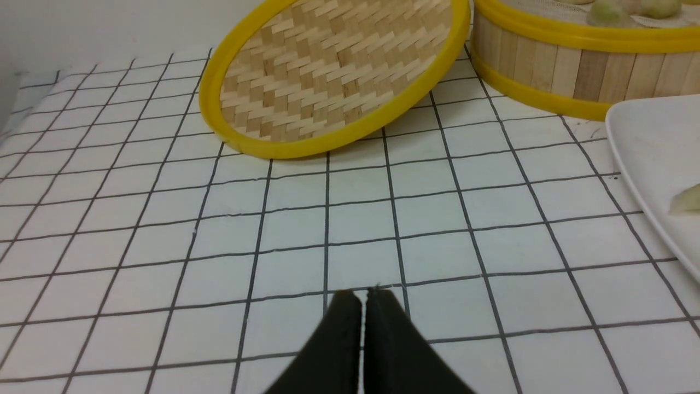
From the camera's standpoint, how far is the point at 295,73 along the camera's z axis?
0.48 m

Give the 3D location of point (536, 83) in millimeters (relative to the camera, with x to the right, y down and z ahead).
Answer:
(150, -97, 405)

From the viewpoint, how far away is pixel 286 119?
17.25 inches

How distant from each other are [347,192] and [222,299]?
12.0cm

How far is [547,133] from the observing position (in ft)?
1.29

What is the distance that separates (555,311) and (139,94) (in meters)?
0.45

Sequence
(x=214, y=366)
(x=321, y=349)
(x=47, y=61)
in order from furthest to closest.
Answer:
(x=47, y=61) > (x=214, y=366) > (x=321, y=349)

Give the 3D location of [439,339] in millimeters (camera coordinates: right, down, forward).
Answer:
(47, 73, 267)

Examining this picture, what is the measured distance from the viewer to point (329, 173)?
1.266 ft

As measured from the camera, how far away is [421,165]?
382 millimetres

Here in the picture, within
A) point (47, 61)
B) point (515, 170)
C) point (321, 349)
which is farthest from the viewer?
point (47, 61)

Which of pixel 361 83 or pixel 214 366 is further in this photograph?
pixel 361 83

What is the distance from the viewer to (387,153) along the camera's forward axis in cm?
39.7

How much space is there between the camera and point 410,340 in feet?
0.30

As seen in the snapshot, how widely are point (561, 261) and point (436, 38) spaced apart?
0.21m

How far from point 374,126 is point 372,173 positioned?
36mm

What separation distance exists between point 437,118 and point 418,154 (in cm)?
5.3

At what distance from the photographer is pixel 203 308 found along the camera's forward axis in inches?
11.76

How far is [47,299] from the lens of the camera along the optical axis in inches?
12.47

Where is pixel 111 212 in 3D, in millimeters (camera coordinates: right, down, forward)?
(-183, 7, 377)

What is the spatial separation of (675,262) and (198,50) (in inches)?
20.58

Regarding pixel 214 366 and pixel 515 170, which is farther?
pixel 515 170
